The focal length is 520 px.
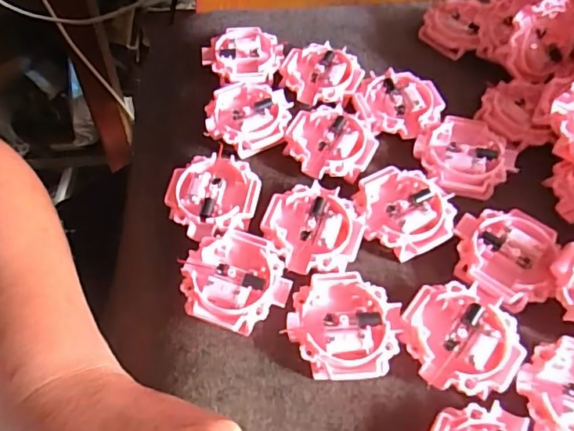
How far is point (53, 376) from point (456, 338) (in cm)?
18.5

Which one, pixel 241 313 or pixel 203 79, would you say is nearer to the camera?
pixel 241 313

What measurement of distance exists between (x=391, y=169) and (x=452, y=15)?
6.28 inches

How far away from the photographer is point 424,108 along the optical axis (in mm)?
341

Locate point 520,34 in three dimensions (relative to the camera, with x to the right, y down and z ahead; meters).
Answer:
(0.144, -0.114, 0.350)

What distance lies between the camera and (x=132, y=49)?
77.1cm

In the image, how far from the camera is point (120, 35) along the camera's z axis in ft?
2.510

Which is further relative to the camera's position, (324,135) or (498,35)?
(498,35)

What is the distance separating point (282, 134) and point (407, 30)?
6.06 inches

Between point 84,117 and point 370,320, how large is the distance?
859mm

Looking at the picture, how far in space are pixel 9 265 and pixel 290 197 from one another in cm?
15.5

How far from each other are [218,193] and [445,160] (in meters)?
0.135

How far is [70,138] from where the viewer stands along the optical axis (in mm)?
979

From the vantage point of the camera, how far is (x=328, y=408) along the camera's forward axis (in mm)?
256

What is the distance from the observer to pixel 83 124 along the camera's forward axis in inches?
38.17

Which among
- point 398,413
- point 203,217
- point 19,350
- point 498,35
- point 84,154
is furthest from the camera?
point 84,154

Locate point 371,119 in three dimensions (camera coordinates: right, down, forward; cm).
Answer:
(5.1, -6.0, 33.7)

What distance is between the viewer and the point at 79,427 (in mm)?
186

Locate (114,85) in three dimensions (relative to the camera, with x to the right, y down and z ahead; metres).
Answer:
(-0.243, -0.184, 0.708)

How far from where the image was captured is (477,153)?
12.84 inches

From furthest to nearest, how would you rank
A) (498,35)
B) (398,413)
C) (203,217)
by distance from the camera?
(498,35) > (203,217) > (398,413)

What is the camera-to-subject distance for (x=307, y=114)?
13.18 inches

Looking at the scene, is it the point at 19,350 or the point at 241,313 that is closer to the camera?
the point at 19,350
